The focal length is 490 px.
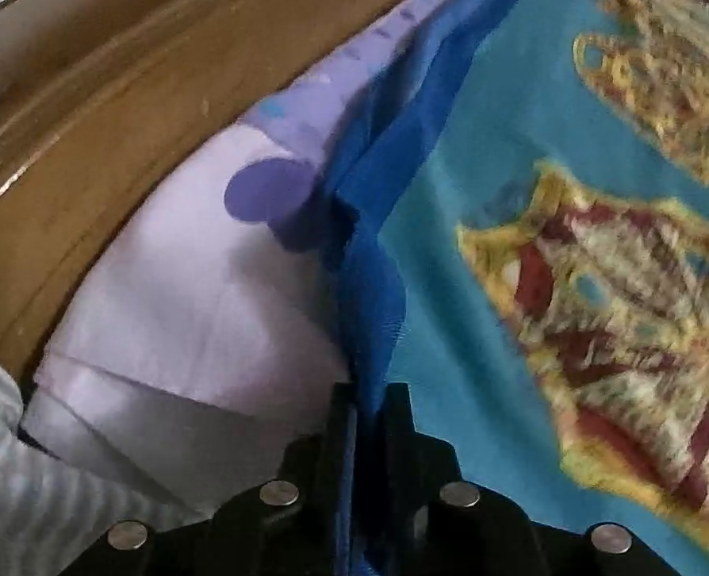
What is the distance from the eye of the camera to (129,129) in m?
0.157

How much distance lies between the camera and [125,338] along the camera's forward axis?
0.513 ft

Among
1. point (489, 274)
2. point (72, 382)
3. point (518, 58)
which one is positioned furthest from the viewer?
point (518, 58)

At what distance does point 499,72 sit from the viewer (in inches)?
11.71

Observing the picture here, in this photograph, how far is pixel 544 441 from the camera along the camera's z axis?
0.167 m

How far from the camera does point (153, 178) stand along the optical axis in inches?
7.16

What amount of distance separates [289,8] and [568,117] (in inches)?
7.42

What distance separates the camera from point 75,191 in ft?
0.472

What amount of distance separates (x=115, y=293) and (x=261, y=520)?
118mm

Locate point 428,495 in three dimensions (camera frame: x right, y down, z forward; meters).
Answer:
(0.013, 0.037, 0.081)

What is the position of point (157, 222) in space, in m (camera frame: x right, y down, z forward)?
(-0.078, -0.025, 0.179)

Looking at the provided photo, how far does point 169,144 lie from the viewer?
0.599ft

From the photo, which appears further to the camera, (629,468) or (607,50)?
(607,50)

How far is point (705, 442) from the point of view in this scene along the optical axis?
16.8cm

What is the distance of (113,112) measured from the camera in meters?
0.145

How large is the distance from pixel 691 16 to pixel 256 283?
75.6 cm

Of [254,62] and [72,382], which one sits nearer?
[72,382]

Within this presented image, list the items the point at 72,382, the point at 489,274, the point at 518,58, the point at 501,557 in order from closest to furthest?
the point at 501,557, the point at 72,382, the point at 489,274, the point at 518,58

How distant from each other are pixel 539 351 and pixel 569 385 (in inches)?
0.73

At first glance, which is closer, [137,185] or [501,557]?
[501,557]

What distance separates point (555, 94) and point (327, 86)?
0.530ft

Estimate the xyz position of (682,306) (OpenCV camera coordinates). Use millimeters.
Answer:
(167, 10, 208)

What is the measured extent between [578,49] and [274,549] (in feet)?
1.371
